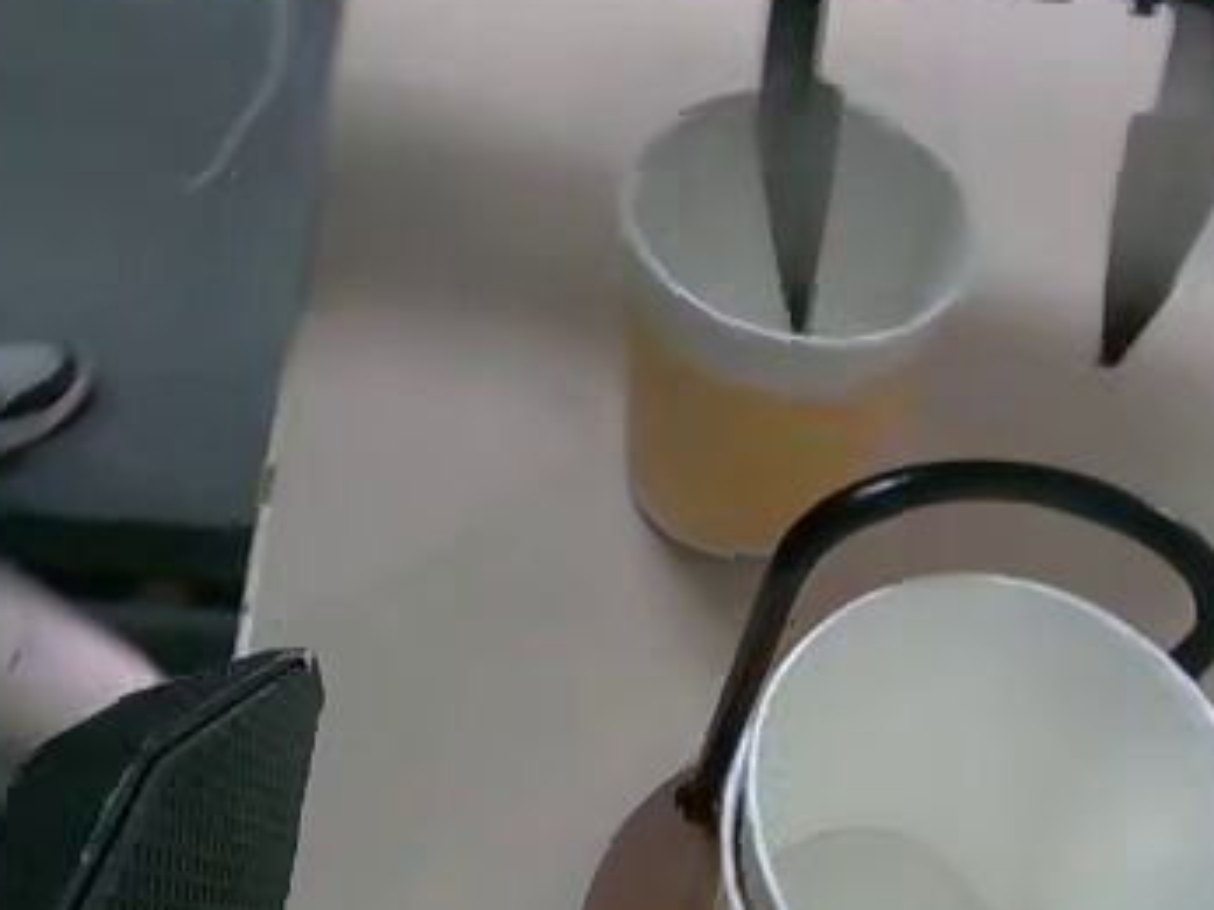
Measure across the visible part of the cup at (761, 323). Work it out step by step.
Actual span ≈ 6.1 cm
Edges: (631, 327), (945, 318)
Span in pixels = √((945 - 631)² + (327 - 318)²) = 314 px
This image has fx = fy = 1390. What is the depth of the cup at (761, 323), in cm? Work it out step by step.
Depth = focal length · actual span / span in pixels = 1390 · 6.1 / 314 = 27.0 cm
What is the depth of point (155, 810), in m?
0.07
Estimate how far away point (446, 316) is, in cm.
35.9
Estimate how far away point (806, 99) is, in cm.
26.9
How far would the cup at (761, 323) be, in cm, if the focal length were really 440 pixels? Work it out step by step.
Depth = focal length · actual span / span in pixels = 440 · 6.1 / 314 = 8.5 cm
